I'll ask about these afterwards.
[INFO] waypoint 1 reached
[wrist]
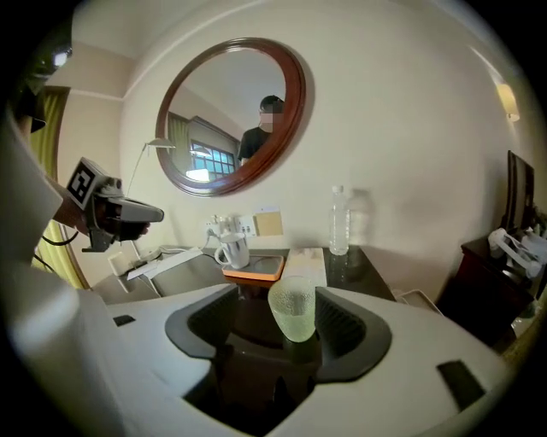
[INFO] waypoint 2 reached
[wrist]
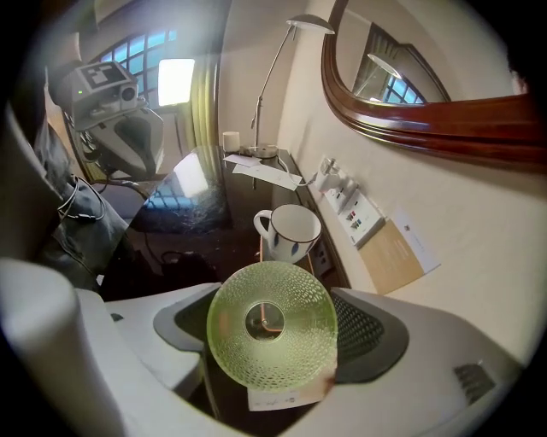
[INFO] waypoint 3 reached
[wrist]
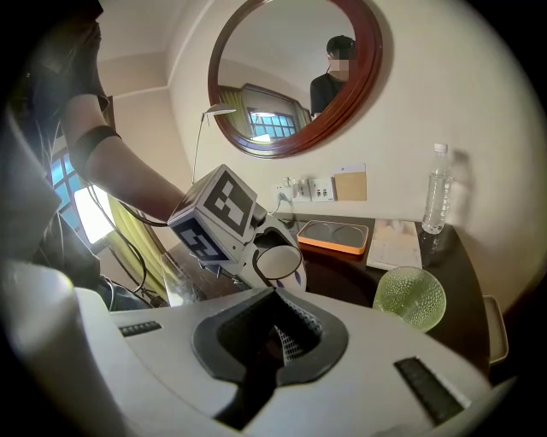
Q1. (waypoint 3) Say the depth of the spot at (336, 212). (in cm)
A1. The range from the camera to the spot at (336, 212) is 45.5 centimetres.

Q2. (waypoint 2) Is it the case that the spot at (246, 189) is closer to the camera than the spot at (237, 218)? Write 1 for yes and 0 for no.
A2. 0

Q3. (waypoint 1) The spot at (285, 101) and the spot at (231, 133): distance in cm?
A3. The Euclidean distance from the spot at (285, 101) to the spot at (231, 133) measures 22.7 centimetres.

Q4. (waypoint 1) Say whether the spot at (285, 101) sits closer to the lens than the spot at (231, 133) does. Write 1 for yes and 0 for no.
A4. 1

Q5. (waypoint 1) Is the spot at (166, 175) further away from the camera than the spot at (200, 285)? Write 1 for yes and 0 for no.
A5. 1

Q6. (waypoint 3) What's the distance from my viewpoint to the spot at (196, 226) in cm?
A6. The distance between the lens and the spot at (196, 226) is 9.7 centimetres.

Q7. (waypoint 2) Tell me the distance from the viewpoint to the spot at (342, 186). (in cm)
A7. From the lens, the spot at (342, 186) is about 28.0 centimetres away.

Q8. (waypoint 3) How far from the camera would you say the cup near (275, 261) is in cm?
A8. The cup near (275, 261) sits 21.1 centimetres from the camera.

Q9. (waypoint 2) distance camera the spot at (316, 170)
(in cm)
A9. The spot at (316, 170) sits 42.1 centimetres from the camera.

